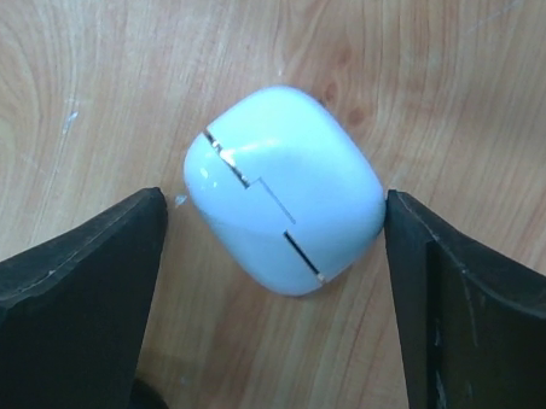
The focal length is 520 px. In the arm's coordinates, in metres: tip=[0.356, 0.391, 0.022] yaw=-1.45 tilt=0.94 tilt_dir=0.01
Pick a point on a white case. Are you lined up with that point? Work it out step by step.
White case: pixel (285, 190)
Spot straight below the gripper: (270, 206)
Gap right in the image ~ 0.002 m
Gap up in the image ~ 0.005 m
Image right, in the arm's axes = (cos(yaw), sin(yaw)) = (cos(-1.45), sin(-1.45)) = (0.121, -0.993)
Image up, in the arm's axes = (-sin(yaw), cos(yaw)) = (0.993, 0.121)
Move = gap right * image right + gap up * image up = 0.002 * (0.121, -0.993) + 0.005 * (0.993, 0.121) = (0.005, -0.001) m
New position = tip + move = (0.356, 0.391) + (0.005, -0.001) = (0.361, 0.390) m
Distance to move = sqrt(0.005**2 + (-0.001)**2) = 0.005 m
Lined up (within 0.02 m)? 0.005 < 0.02, so yes
